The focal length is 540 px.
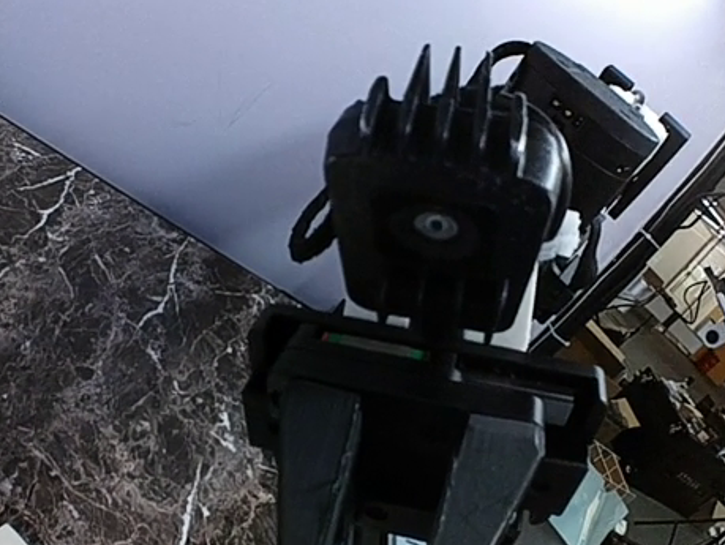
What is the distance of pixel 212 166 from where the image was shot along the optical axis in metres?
0.695

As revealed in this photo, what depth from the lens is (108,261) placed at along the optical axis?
53.2cm

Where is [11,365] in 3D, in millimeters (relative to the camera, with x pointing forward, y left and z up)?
(362, 277, -71)

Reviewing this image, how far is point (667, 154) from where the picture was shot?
40.6 cm

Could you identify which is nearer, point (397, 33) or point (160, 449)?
point (160, 449)

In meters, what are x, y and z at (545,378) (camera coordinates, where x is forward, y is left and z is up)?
(0.148, -0.053, -0.030)

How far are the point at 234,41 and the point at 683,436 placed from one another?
345.6 centimetres

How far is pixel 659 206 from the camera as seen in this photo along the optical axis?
699 millimetres

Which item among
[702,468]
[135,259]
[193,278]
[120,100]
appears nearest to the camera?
[135,259]

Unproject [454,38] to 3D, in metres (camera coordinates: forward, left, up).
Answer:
(0.616, -0.114, 0.285)

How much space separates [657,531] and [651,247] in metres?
3.032

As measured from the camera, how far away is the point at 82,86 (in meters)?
0.648

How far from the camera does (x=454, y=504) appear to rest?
12.7 cm

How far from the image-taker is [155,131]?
26.60 inches

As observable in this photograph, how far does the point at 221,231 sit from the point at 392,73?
31.4cm

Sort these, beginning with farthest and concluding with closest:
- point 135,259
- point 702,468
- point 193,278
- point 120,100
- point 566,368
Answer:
point 702,468 > point 120,100 > point 193,278 > point 135,259 > point 566,368

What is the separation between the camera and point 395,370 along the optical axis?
0.468 feet

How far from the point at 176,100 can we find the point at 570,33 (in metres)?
0.511

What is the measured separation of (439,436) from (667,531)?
373.7 centimetres

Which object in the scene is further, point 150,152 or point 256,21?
point 150,152

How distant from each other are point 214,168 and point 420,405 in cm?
62.5

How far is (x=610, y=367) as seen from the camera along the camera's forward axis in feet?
11.481

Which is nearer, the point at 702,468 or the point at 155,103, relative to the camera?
the point at 155,103
